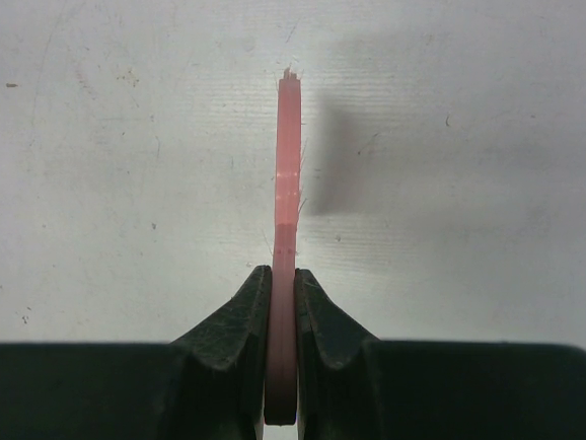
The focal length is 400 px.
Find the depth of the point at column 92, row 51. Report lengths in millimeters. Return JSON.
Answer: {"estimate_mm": 336}
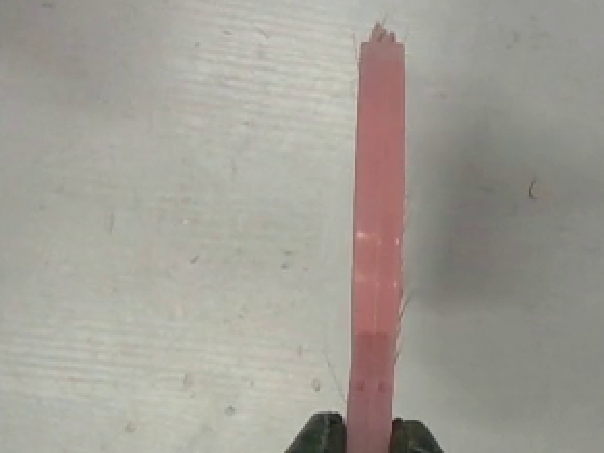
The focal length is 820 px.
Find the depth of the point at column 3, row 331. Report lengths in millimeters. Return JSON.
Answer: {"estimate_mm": 345}
